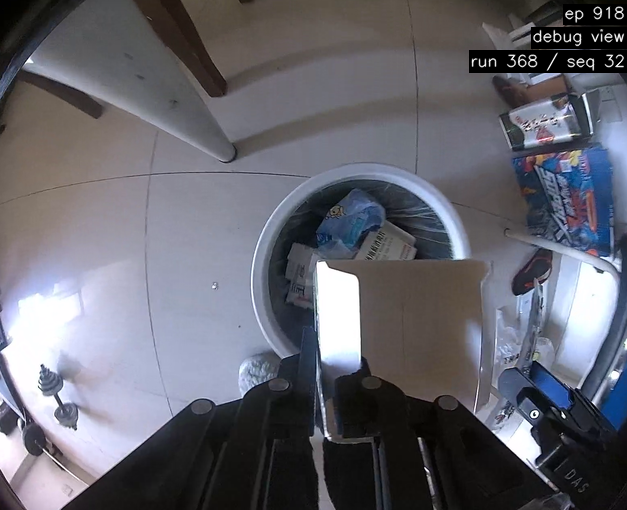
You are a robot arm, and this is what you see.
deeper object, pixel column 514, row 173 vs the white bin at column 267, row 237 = pixel column 514, row 173
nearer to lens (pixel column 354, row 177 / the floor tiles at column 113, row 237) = pixel column 354, row 177
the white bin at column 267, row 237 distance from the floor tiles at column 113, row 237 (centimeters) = 51.0
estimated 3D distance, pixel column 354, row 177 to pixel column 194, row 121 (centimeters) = 20.6
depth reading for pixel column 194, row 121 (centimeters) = 24.6
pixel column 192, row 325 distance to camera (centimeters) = 51.0
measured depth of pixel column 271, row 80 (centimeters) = 44.8
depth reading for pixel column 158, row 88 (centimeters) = 14.7
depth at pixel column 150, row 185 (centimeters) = 45.9
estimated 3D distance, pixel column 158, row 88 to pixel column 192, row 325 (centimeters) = 49.9
